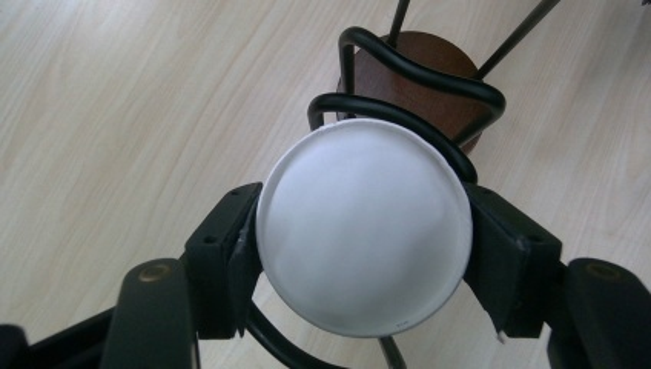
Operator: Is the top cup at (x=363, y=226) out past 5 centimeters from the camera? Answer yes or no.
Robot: yes
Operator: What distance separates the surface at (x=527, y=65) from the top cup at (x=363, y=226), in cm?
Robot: 24.2
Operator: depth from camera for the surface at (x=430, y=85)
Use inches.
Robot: 4.6
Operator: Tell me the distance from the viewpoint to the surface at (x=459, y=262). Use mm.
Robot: 78
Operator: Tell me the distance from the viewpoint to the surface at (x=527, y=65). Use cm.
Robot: 24.8
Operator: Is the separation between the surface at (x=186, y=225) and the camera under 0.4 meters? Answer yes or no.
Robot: yes
